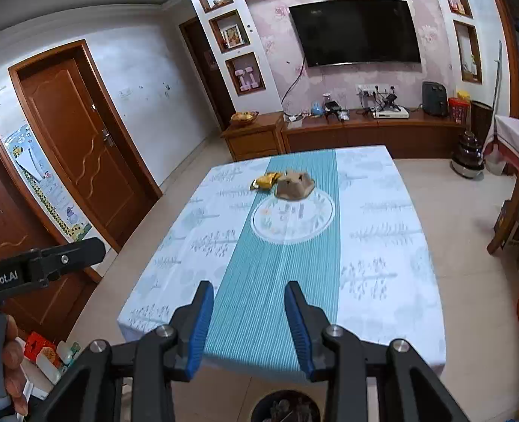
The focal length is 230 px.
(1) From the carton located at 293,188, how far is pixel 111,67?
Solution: Approximately 97.4 inches.
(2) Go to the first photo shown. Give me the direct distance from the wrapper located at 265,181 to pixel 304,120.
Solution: It comes to 60.2 inches.
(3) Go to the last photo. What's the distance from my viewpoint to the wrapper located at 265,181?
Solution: I'd estimate 24.4 inches.
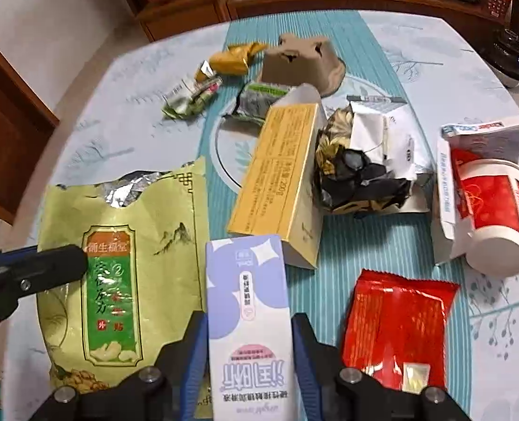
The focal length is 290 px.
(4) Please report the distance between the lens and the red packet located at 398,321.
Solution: The red packet located at 398,321 sits about 6.1 inches away.
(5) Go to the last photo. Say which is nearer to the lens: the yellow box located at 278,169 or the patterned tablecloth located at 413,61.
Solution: Pretty sure it's the yellow box.
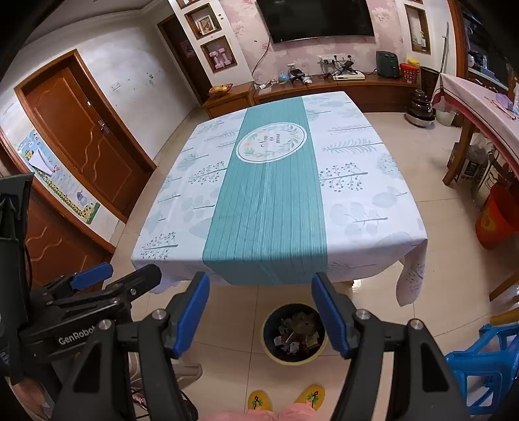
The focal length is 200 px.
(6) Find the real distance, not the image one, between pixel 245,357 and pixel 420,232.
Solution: It's about 34.5 inches.
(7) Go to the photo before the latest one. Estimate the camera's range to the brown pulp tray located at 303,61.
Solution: Estimated at 10.7 inches.
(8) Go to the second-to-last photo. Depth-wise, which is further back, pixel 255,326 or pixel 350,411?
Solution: Pixel 255,326, it's more distant.
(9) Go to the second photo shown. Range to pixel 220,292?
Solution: Pixel 220,292 sits about 4.6 inches away.
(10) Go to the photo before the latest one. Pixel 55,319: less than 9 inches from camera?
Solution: yes
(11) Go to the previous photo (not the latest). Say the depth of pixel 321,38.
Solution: 11.2 inches or so.
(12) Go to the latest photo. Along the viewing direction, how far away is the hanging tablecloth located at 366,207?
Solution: The camera is 12.3 inches from the hanging tablecloth located at 366,207.
